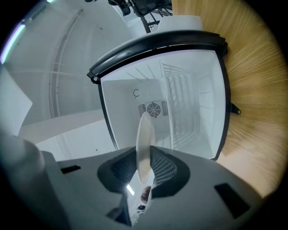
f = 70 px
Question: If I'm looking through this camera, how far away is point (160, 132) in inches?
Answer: 16.5 in.

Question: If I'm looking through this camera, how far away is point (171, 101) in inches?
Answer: 14.4 in.

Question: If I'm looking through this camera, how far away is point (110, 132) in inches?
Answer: 10.8 in.

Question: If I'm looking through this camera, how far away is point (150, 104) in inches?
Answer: 15.7 in.

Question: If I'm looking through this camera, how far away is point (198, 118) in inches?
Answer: 12.6 in.

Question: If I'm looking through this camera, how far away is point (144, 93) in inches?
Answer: 15.6 in.

